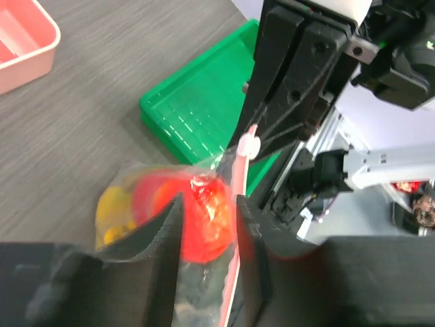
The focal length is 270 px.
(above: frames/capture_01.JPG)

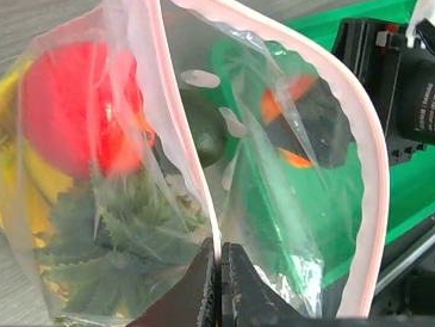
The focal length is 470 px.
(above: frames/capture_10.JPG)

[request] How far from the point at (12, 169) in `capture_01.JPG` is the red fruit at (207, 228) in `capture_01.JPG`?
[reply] 0.321 m
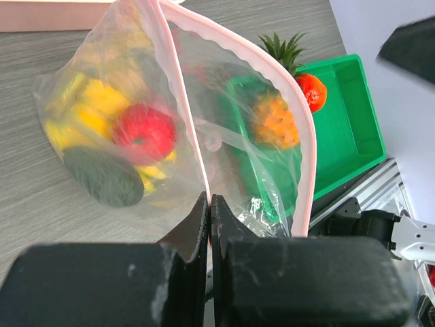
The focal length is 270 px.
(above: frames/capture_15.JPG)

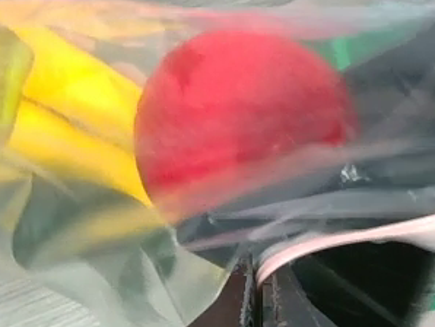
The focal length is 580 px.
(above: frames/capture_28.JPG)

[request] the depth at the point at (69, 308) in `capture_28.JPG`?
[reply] 0.385 m
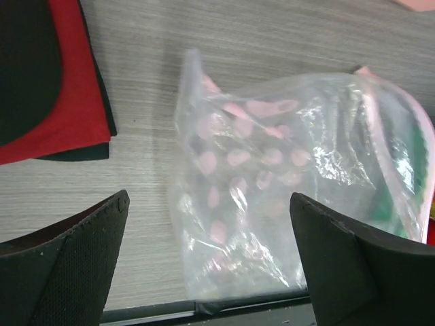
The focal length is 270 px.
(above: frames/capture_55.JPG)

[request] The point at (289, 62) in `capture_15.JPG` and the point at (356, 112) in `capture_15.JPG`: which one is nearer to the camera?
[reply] The point at (289, 62) in `capture_15.JPG`
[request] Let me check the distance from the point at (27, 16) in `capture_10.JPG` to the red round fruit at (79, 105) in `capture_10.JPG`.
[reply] 0.211 m
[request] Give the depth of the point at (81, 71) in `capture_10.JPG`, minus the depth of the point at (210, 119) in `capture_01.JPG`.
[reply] -0.316 m
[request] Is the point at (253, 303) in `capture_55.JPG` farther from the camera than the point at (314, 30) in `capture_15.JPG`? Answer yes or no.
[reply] No
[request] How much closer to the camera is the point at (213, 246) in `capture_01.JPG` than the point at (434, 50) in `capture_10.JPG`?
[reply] 0.108 m
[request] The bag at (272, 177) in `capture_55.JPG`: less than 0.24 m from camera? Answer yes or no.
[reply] No
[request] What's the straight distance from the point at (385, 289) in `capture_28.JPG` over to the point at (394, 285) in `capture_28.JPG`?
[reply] 0.003 m
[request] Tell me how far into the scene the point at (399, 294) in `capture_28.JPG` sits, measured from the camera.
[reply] 0.139 m
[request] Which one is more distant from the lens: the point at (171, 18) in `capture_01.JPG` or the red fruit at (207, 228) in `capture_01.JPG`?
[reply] The point at (171, 18) in `capture_01.JPG`
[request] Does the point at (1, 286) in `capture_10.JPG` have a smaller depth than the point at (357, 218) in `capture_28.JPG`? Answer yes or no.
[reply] No
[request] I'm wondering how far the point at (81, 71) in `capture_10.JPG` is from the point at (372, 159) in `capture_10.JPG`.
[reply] 0.143 m
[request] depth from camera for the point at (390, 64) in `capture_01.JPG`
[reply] 0.227 m
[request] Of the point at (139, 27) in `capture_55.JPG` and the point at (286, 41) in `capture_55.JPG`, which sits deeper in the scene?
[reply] The point at (286, 41) in `capture_55.JPG`
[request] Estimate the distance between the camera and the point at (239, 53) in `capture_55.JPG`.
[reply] 0.278 m
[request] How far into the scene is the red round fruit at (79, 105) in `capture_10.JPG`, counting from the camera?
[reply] 0.233 m
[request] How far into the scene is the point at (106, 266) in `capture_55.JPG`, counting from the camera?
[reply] 0.111 m
